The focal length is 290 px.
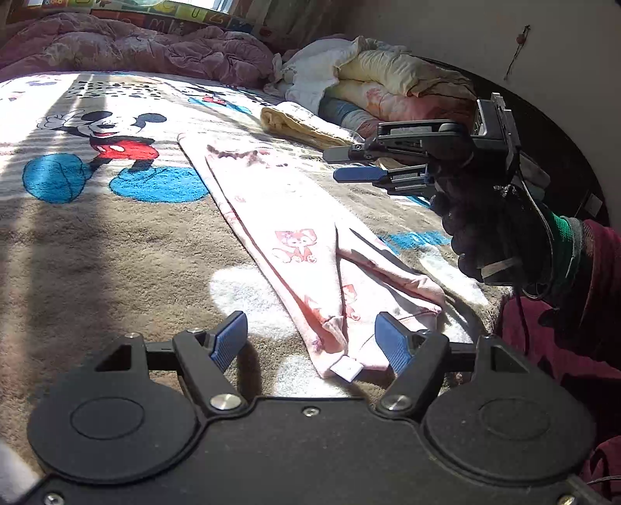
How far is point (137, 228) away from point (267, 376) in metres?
0.140

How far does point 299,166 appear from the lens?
458 millimetres

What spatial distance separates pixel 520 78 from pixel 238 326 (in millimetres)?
1574

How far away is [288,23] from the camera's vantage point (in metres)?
1.440

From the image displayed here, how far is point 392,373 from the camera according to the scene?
183 millimetres

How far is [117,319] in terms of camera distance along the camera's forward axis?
0.124 m

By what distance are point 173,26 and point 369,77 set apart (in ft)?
3.847

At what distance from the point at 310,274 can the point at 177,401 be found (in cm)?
16.1

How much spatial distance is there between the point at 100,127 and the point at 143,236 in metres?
0.276

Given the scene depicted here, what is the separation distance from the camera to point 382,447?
0.047 m

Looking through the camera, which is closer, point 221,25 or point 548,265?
point 548,265

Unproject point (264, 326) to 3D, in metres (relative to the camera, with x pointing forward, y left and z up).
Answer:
(0.169, 0.029, -0.046)

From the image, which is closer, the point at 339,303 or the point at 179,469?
the point at 179,469

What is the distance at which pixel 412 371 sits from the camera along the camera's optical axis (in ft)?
0.236

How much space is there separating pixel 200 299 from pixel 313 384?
83mm

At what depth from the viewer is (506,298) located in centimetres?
37.2

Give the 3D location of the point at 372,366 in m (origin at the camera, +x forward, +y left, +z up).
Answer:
(0.168, -0.037, -0.073)

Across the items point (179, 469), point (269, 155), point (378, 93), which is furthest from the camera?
point (378, 93)

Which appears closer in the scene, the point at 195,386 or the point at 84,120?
the point at 195,386

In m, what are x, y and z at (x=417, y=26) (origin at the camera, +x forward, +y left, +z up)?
(1.255, -0.624, 1.325)

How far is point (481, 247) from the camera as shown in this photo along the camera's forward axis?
7.97 inches

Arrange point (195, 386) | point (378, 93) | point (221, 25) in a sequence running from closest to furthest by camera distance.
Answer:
point (195, 386) → point (378, 93) → point (221, 25)

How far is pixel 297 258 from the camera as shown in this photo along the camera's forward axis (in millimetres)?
227
